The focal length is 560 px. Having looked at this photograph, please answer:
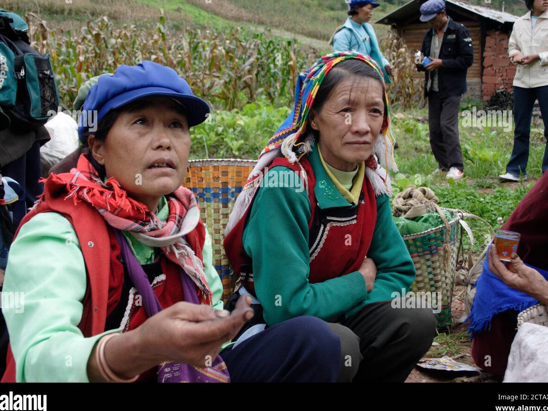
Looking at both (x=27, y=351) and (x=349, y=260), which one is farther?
(x=349, y=260)

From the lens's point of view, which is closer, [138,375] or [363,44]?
[138,375]

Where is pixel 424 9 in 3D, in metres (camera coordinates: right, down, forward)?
(1.90, -2.48, 7.01)

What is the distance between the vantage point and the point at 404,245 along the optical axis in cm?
257

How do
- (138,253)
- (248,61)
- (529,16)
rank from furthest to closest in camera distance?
(248,61)
(529,16)
(138,253)

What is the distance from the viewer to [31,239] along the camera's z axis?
1.54 m

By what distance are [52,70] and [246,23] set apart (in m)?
25.6

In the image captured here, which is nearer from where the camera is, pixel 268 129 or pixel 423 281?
pixel 423 281

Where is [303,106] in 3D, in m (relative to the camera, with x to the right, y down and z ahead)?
(0.13, -0.43, 2.43)

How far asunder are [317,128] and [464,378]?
60.9 inches

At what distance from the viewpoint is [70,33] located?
10152mm

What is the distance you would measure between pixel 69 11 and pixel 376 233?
2434 cm

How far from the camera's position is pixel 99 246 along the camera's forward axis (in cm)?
161

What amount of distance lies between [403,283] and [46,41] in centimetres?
843

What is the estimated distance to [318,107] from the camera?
96.2 inches

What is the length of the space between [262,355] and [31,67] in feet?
8.36

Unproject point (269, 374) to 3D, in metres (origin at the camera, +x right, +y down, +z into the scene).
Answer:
(-0.02, 0.59, 1.96)

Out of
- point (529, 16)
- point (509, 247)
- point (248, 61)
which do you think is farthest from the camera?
point (248, 61)

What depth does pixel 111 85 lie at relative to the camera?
1763 mm

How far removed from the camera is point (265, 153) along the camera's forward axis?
7.99 feet

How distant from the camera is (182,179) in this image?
74.9 inches

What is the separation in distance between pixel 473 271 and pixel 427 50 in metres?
4.75

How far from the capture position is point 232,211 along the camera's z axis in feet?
8.86
